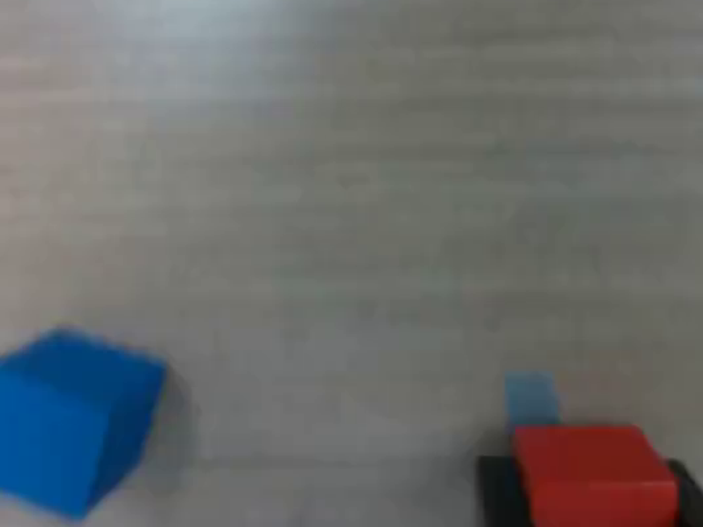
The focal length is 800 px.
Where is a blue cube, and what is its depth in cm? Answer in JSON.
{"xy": [78, 395], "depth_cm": 15.0}
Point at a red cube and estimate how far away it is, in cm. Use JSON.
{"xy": [597, 484], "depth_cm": 13.9}
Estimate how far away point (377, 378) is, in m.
0.171
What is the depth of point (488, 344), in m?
0.168
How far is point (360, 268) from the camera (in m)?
0.167
